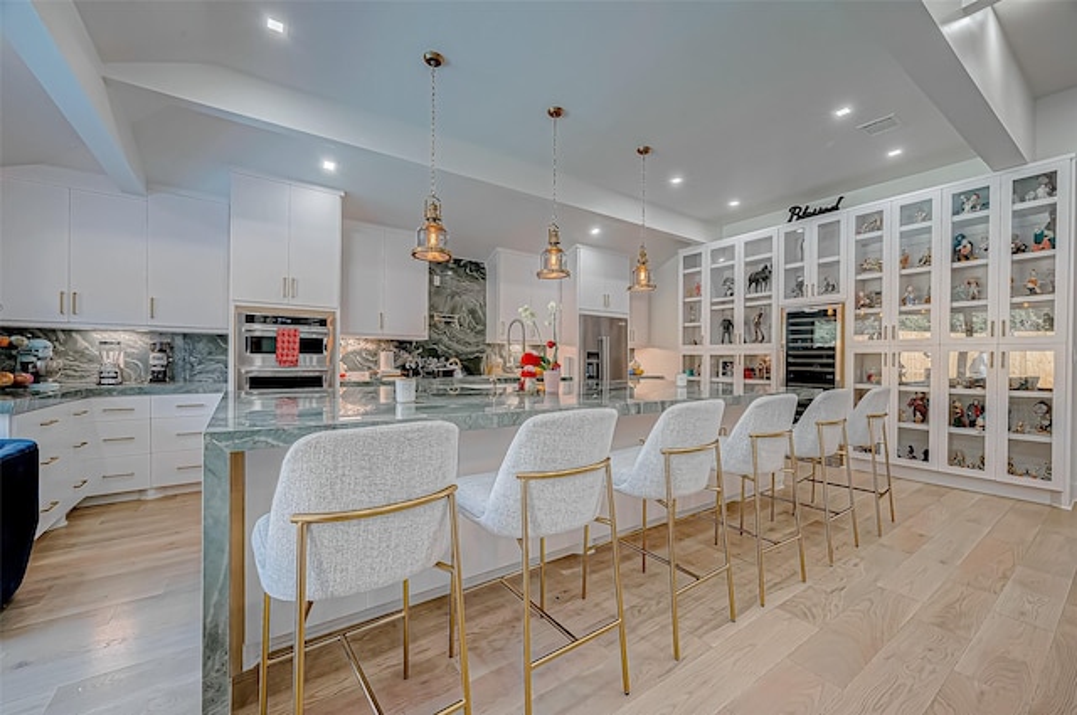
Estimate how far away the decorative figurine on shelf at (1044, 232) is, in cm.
336.3
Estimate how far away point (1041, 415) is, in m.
3.419
